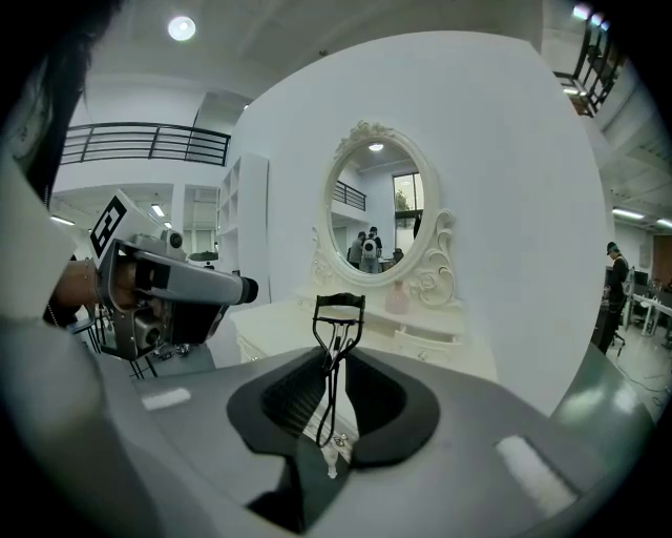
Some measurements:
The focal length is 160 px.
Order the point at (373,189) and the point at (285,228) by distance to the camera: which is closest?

point at (373,189)

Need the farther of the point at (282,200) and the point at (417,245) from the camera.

point at (282,200)

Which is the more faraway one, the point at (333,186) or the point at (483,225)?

point at (333,186)

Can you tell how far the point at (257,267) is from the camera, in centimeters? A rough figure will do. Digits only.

122

